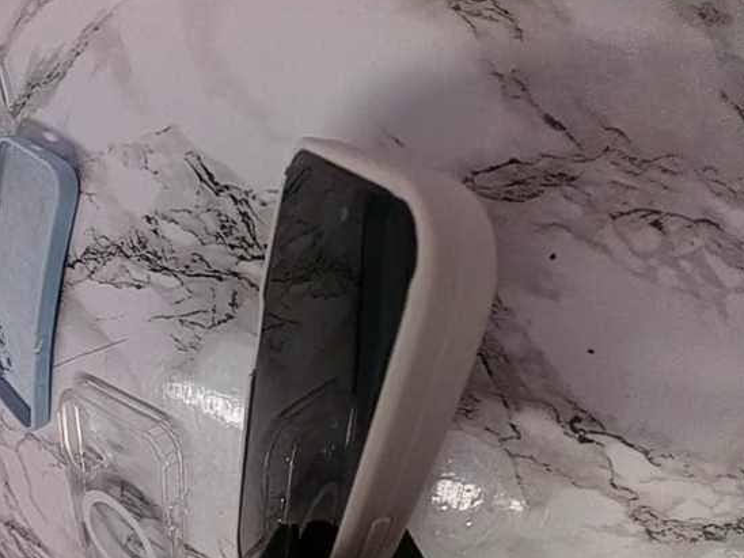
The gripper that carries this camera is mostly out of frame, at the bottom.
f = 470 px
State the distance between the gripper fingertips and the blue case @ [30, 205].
207 mm
